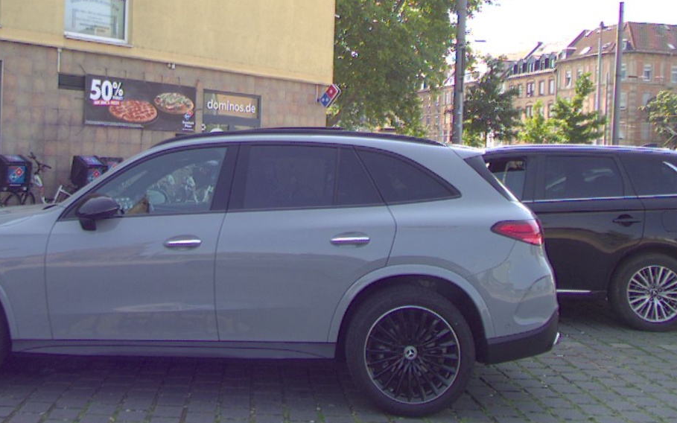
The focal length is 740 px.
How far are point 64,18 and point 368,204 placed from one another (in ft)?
36.3

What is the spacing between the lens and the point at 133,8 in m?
14.9

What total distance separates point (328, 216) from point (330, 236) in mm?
126

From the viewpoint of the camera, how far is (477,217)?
4.59 metres

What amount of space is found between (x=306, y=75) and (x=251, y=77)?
1.96 metres

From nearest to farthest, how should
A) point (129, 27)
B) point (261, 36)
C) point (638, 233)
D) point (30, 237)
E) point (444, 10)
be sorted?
point (30, 237) → point (638, 233) → point (129, 27) → point (261, 36) → point (444, 10)

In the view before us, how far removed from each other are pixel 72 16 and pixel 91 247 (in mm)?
11012

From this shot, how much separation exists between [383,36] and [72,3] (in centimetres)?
1851

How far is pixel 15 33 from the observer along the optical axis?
12736 millimetres

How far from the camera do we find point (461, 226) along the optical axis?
4.55 metres

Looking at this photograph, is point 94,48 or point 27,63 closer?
point 27,63

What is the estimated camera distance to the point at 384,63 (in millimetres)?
28830

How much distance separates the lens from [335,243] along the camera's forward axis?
446 centimetres

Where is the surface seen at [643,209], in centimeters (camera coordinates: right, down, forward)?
(272, -4, 737)

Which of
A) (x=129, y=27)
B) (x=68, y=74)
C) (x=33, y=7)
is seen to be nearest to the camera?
(x=33, y=7)

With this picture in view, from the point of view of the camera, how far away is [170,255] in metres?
4.36

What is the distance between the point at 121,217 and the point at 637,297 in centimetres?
503

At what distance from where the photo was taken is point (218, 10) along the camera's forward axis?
16.8 meters

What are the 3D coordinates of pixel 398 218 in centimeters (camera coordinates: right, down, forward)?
(34, 4, 453)

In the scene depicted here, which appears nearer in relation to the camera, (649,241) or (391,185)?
(391,185)

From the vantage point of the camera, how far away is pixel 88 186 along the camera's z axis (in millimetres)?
4473

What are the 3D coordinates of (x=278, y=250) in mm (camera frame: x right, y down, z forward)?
(-365, 224, 4436)
